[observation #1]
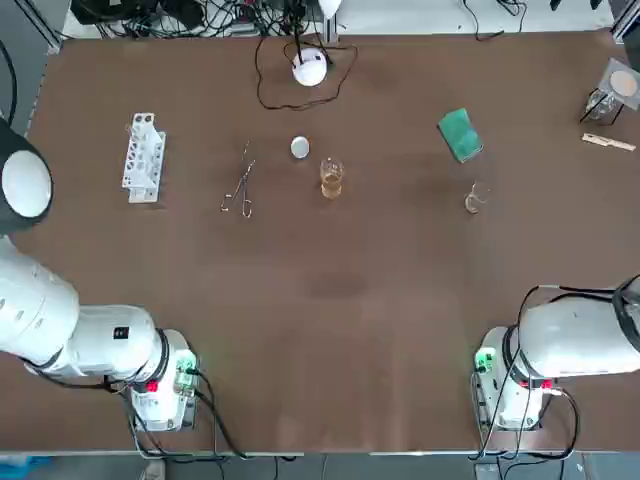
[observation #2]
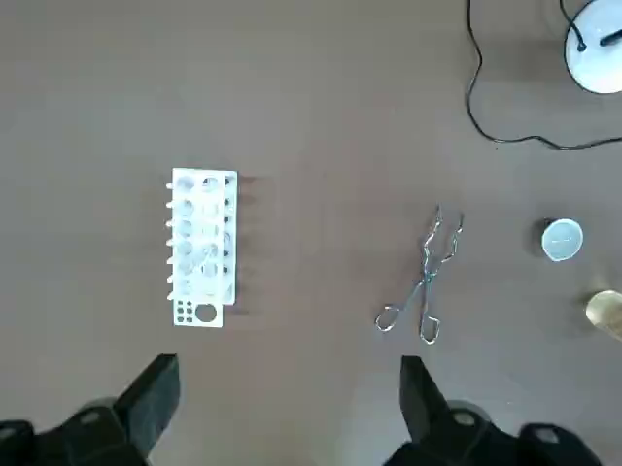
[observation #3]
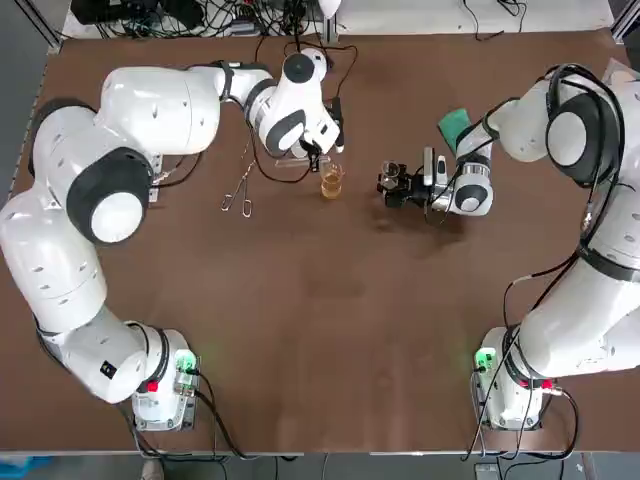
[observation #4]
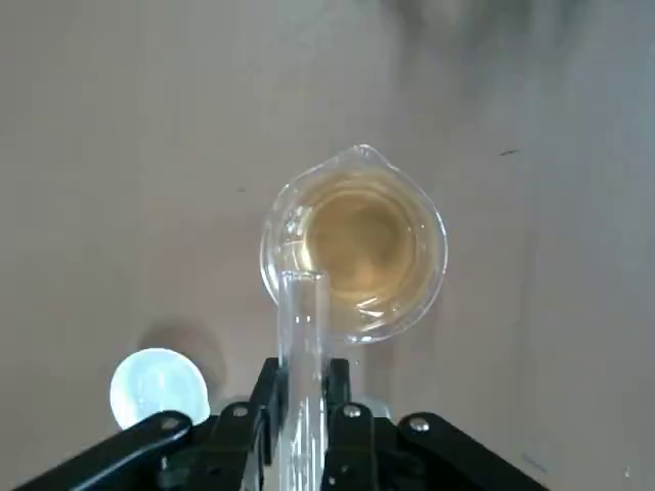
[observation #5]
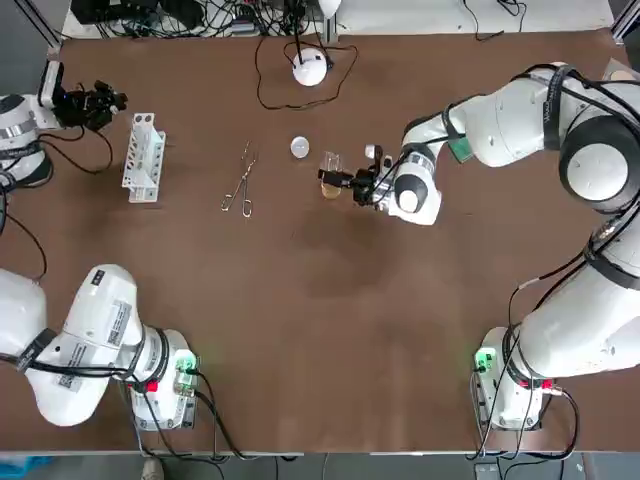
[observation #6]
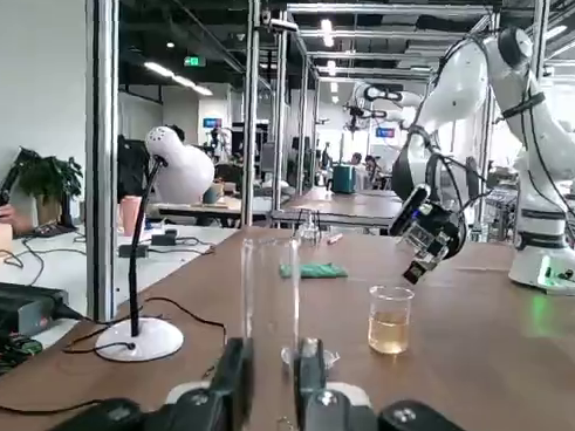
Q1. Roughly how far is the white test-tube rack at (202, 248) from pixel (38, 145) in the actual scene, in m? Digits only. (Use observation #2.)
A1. 0.324

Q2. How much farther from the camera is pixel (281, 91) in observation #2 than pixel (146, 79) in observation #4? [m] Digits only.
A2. 0.305

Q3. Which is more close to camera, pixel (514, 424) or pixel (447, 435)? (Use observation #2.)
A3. pixel (447, 435)

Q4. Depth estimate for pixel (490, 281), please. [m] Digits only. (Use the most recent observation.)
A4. 1.244

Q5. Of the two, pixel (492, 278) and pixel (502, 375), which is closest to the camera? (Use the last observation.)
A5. pixel (502, 375)

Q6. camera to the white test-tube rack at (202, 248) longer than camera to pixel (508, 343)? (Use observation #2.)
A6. no

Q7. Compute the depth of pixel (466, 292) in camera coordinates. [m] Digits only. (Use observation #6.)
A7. 1.133

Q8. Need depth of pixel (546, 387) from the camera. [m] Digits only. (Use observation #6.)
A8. 0.655

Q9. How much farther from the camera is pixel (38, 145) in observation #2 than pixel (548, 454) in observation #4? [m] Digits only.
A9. 0.321

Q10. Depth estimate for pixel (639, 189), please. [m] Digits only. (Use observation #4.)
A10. 0.244

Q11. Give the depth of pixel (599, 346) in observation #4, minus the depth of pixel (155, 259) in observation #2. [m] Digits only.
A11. -0.366

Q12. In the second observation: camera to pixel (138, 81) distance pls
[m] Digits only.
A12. 0.565

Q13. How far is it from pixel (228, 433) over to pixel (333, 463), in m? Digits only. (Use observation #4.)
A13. 0.032

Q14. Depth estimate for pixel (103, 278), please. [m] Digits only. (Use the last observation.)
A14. 0.833

